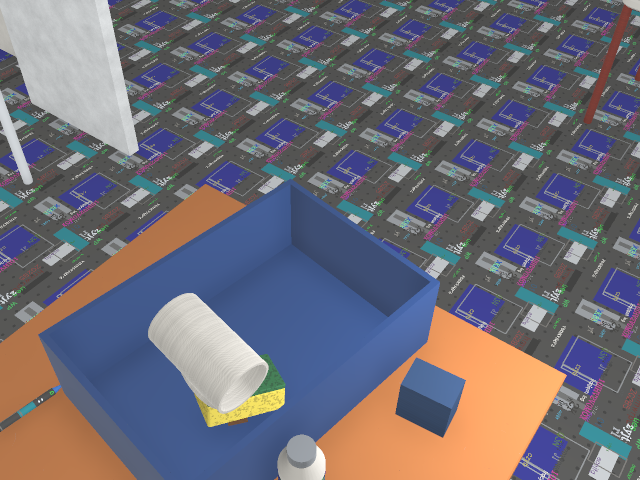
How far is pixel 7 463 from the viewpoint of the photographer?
78.7 cm

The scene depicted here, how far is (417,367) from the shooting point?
81.0 centimetres

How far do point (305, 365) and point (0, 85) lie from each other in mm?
2105

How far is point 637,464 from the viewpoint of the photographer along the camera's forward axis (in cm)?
153.2

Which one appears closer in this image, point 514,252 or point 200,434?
point 200,434

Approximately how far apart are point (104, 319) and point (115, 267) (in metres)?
0.190

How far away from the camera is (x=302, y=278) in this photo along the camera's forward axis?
3.232ft

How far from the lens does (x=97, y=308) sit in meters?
0.801

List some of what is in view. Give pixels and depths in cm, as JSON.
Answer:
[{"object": "block", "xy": [429, 397], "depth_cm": 78.3}]

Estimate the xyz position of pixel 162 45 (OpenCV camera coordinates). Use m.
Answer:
(-0.614, -0.759, 2.722)

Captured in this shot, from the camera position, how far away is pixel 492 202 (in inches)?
83.52

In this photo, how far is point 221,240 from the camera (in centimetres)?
90.3

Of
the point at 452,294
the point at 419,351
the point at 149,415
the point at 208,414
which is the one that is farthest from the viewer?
the point at 452,294

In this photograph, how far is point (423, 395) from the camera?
2.573 ft

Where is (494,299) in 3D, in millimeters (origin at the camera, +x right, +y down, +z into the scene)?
(464, 158, 1854)

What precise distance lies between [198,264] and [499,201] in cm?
142.5

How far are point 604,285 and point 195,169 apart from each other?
1.255 meters

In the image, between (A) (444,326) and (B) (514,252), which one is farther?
(B) (514,252)
